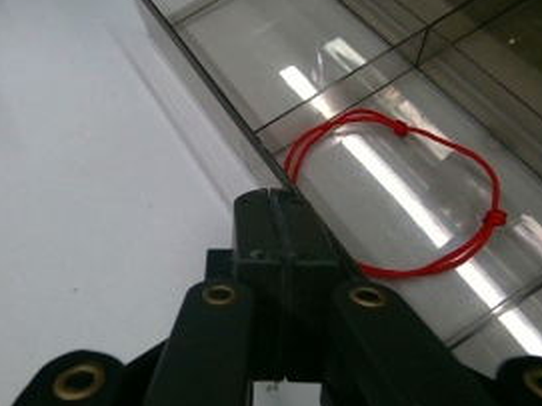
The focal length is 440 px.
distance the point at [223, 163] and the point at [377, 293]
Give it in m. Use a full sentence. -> The direct distance between the point at [223, 163] and the point at [377, 293] works out to 0.082 metres.
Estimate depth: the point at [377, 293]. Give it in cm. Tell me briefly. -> The point at [377, 293] is at a depth of 7.1 centimetres.
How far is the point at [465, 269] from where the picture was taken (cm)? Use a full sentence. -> Relative to the camera, the point at [465, 269] sits at a depth of 12.3 centimetres.
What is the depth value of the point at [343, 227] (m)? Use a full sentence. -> The point at [343, 227] lies at roughly 0.130 metres from the camera.
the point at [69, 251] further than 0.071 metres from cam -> yes
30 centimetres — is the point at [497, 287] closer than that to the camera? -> yes
